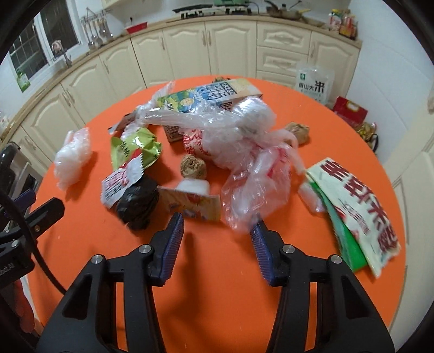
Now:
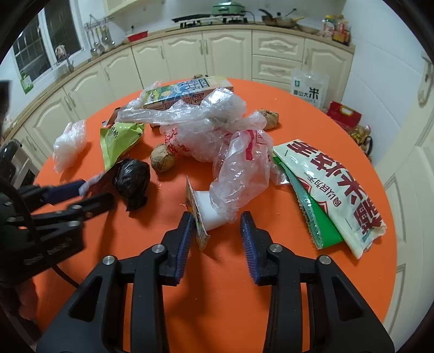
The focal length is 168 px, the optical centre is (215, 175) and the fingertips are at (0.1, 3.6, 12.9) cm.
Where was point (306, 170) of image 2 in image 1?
[341, 197]
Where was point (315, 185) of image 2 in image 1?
[348, 213]
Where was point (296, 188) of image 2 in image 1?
[332, 218]
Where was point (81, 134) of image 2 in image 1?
[85, 145]
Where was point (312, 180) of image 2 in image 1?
[346, 208]
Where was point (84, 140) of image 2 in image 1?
[89, 151]
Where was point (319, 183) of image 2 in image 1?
[352, 211]
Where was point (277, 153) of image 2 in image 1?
[314, 176]
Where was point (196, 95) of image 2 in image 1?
[223, 104]
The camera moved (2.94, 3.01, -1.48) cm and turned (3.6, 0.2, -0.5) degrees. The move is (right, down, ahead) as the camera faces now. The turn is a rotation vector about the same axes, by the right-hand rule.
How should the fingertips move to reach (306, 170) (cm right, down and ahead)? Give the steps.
Same point in image 1: (341, 197)
Lens distortion: too large to triangulate
Depth by eye: about 12.4 cm
Right of the camera: about 7.5 cm
Down from the camera: about -0.4 cm
From the fingertips = (right, down, depth) - fingertips = (7.5, -0.4, 12.4) - (0.1, 3.6, 12.9) = (7.4, -4.0, -0.5) cm
Between the fingers? no
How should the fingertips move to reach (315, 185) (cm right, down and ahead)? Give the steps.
Same point in image 1: (348, 213)
Lens distortion: too large to triangulate
Depth by eye: about 11.3 cm
Right of the camera: about 7.7 cm
Down from the camera: about 0.8 cm
From the fingertips = (right, down, depth) - fingertips = (7.7, 0.8, 11.3) - (0.1, 3.6, 12.9) = (7.6, -2.8, -1.6) cm
Between the fingers? no
